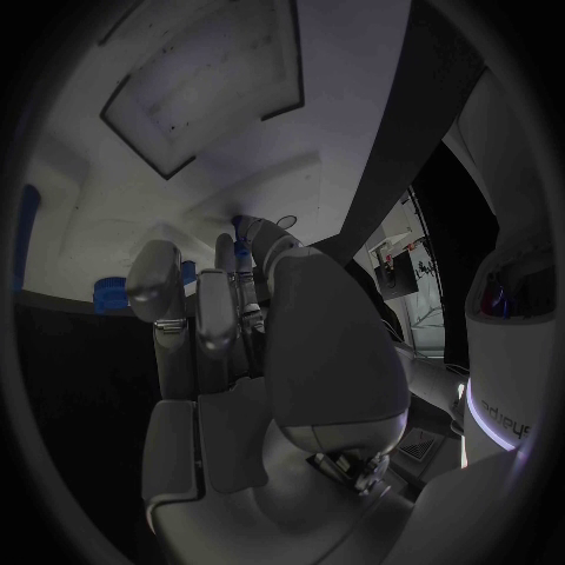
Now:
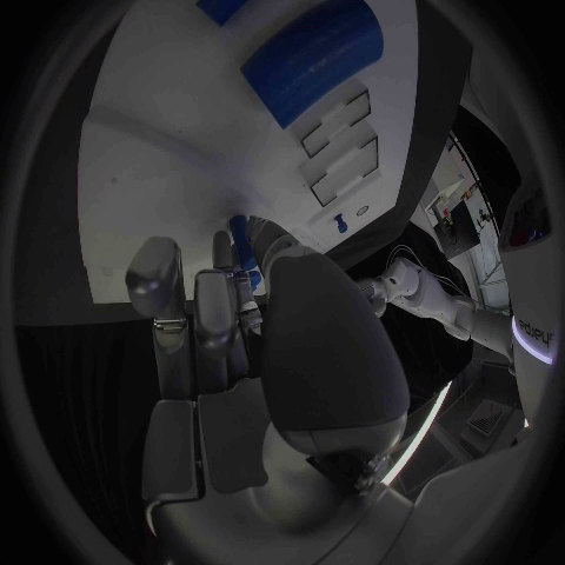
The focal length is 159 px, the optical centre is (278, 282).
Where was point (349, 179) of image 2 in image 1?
[226, 120]
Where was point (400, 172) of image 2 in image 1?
[356, 179]
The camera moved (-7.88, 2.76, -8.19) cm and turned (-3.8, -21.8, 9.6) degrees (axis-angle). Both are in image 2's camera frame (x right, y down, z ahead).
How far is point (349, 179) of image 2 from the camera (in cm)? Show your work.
In image 1: (226, 120)
Lens distortion: too large to triangulate
Estimated depth ≈ 13.3 cm
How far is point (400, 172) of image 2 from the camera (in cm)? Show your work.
In image 1: (356, 179)
Lens distortion: too large to triangulate
Estimated depth ≈ 17.3 cm
